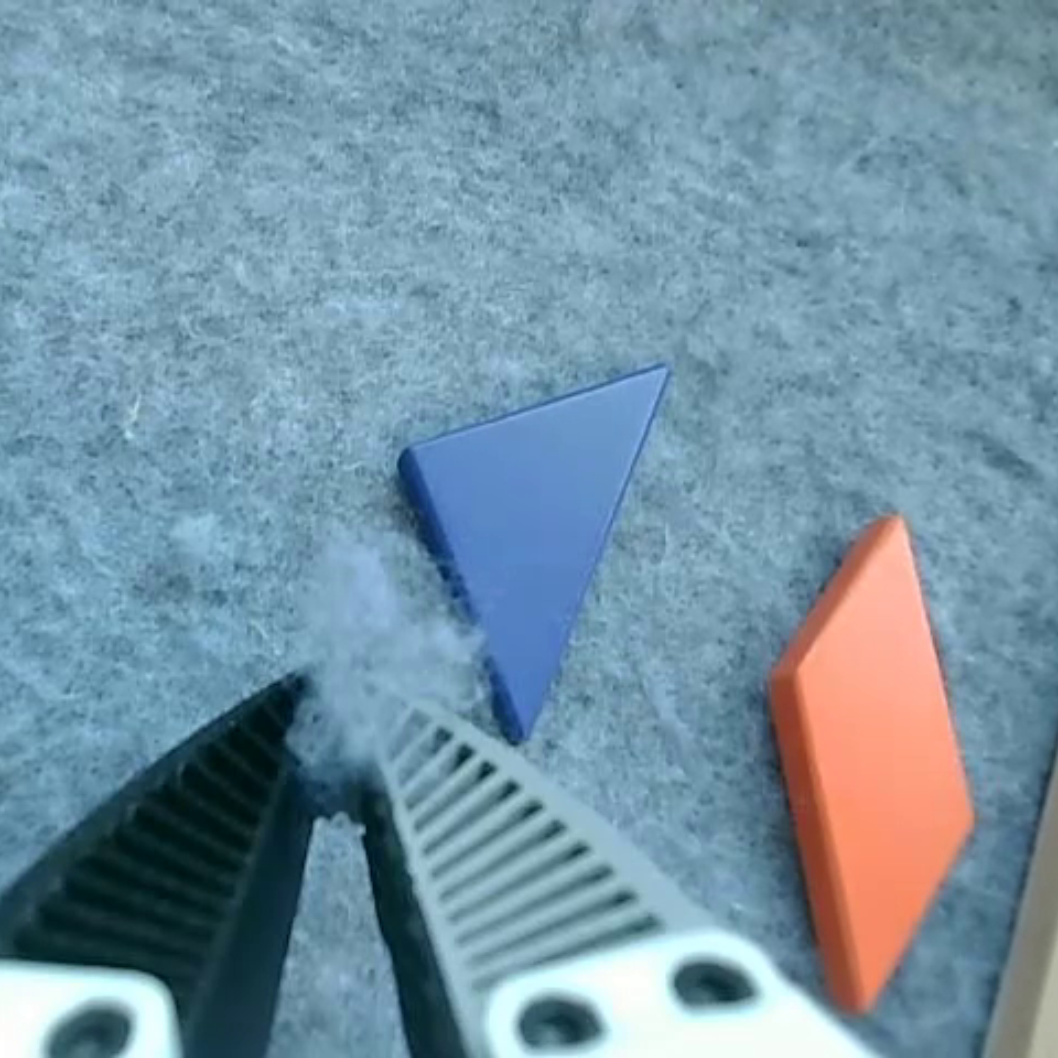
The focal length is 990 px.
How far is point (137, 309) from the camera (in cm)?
15.3
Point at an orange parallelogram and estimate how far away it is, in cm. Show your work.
Location: (873, 770)
Edges: (785, 782), (958, 747)
Span in the image = √((958 − 785)² + (782 − 747)²) = 177 px
Real span ≈ 2.6 cm
Distance = focal length × real span ÷ span in the image = 990 × 2.6 ÷ 177 = 14.5 cm
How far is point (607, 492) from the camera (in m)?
0.148
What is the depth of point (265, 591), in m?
0.145
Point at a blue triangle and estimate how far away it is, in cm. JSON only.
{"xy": [516, 494], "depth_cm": 14.6}
